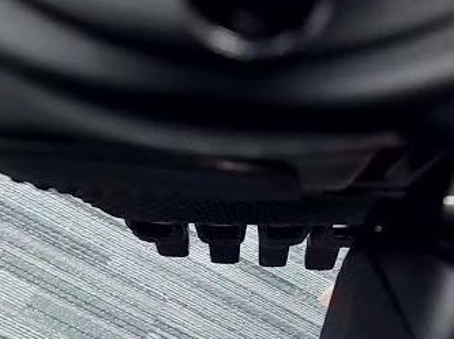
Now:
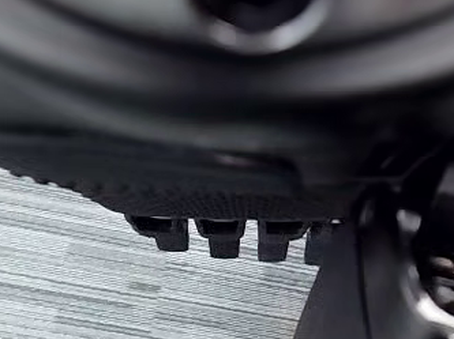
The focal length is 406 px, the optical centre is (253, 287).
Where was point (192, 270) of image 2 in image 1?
out of view
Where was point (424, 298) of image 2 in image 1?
moved
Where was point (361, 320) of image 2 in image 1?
on the gripper
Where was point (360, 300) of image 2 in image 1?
on the gripper
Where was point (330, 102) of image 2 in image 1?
on the gripper
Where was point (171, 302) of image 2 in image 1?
out of view
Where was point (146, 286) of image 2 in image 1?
out of view
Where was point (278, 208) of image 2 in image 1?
on the gripper
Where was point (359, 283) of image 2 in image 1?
on the gripper
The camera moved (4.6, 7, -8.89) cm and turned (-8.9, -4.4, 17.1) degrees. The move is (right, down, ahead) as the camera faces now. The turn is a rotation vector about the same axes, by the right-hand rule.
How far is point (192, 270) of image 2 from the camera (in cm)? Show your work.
Match in image 1: out of view, so can't triangulate
Depth ≈ 62.6 cm
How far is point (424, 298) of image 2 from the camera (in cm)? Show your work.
Match in image 1: it moved, so can't triangulate
Depth ≈ 5.0 cm
